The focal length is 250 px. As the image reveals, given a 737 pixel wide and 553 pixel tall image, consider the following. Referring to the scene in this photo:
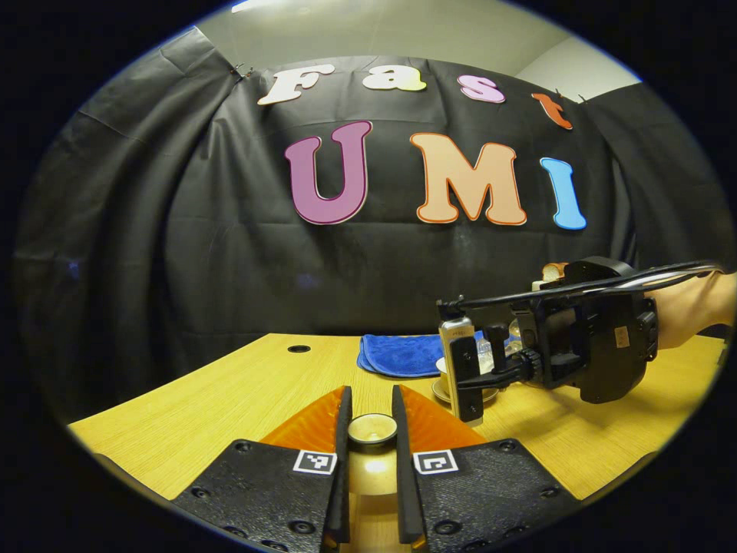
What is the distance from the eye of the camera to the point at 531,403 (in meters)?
0.221

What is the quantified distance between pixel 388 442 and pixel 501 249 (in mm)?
665

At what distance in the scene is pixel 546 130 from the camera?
597 mm

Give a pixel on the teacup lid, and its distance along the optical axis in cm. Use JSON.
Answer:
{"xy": [373, 428], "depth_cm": 9.2}

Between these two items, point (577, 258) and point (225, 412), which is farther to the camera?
point (577, 258)

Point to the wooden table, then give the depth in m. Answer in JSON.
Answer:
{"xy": [227, 392], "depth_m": 0.263}

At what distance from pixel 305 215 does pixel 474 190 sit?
473mm

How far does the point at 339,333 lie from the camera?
654 mm

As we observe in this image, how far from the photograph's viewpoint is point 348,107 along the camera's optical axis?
0.627 metres

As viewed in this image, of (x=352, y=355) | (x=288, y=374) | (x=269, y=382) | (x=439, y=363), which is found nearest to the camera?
(x=439, y=363)

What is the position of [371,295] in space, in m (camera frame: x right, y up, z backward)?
(0.007, -0.056, -0.642)

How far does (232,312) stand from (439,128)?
880 millimetres

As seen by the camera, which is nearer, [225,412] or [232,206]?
[225,412]

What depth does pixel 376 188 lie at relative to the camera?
24.49 inches

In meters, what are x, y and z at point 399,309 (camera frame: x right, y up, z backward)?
(0.083, -0.101, -0.643)

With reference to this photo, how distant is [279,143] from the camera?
2.087 ft

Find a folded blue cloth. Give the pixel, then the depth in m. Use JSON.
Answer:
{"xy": [404, 353], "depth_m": 0.411}

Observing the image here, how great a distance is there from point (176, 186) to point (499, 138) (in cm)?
101.6

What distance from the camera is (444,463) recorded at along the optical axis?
0.058 meters

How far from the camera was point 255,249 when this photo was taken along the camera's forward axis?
642 mm
